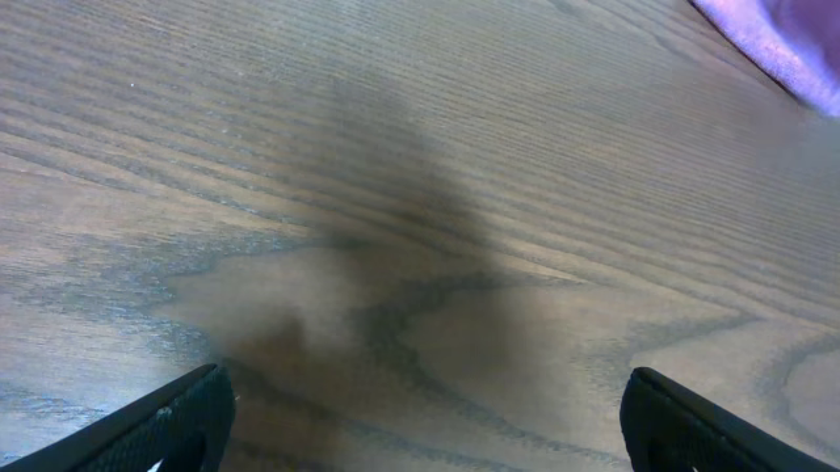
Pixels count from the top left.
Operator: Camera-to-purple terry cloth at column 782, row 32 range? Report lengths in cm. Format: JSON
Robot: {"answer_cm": 32.4}
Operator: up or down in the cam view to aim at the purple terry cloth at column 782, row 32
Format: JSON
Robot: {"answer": "up"}
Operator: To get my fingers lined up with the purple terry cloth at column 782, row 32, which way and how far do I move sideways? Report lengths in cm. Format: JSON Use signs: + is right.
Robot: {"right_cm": 27.7}
